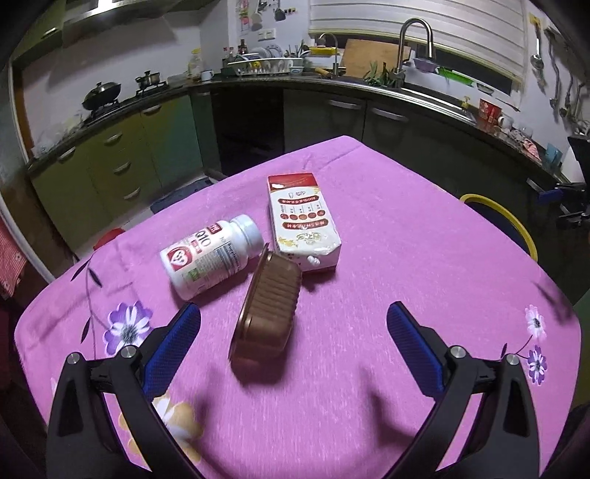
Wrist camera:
[request] Which is nearer to us in this shot, point (190, 210) or point (228, 110)?
[reply] Point (190, 210)
[request] Find the depth of point (398, 261). I need it in millimetres.
[reply] Roughly 209 mm
[request] Point (166, 135): less than 600 mm from camera? Yes or no?
[reply] No
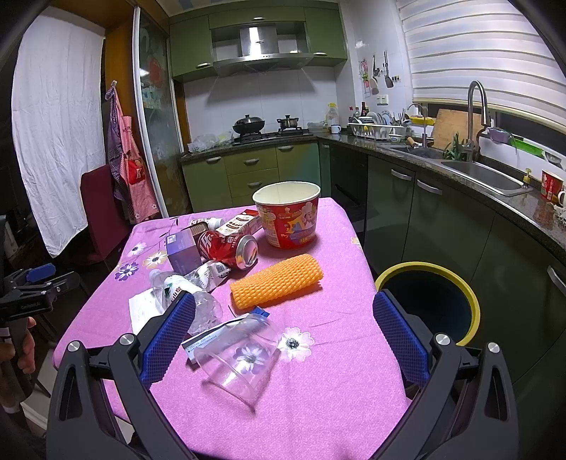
[request] Which is nearer to us in this shot, point (449, 110) or point (202, 86)?
[reply] Point (449, 110)
[request] Find the depth of point (329, 98). I need it in millimetres.
[reply] Roughly 2156 mm
[request] Point (236, 143): less than 4000 mm from camera? Yes or no?
[reply] Yes
